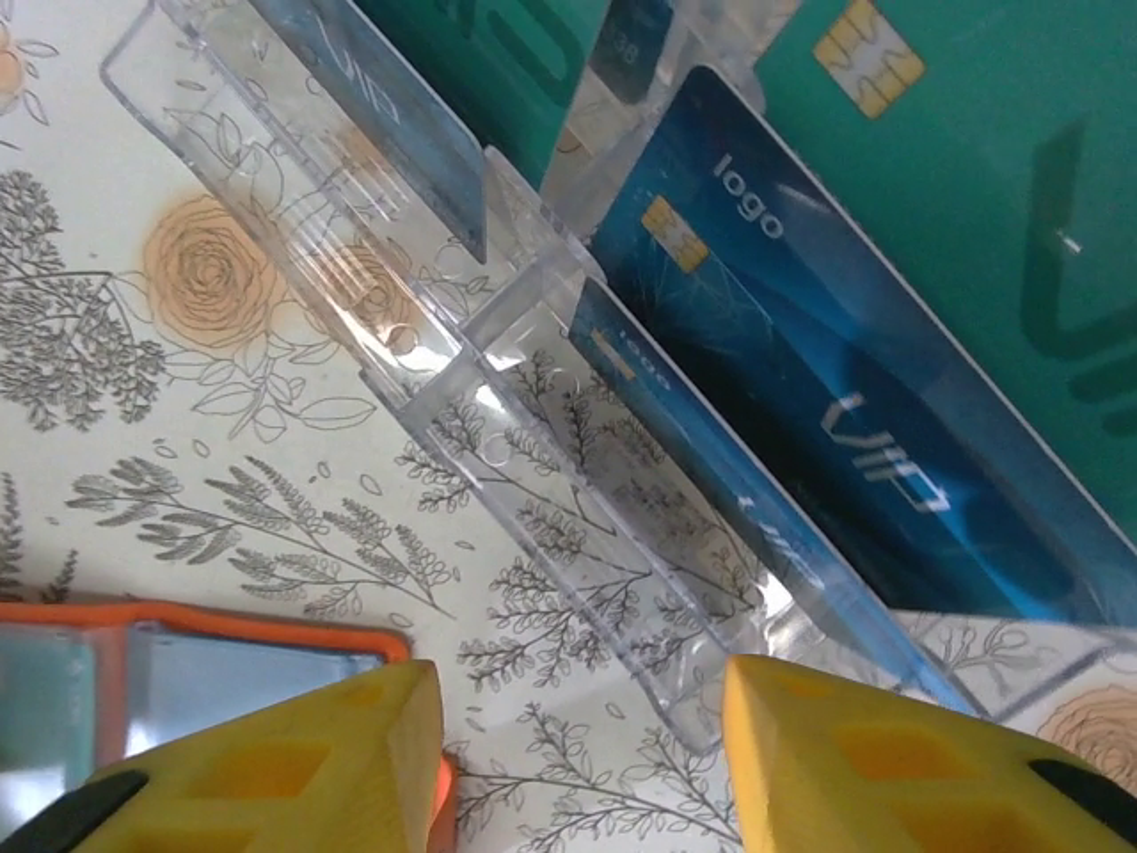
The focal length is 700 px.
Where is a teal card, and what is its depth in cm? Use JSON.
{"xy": [503, 61], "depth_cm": 10.3}
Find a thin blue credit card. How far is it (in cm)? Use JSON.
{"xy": [723, 247], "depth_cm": 9.5}
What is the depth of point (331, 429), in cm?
18.1
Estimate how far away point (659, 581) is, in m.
0.18
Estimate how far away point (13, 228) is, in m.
0.18
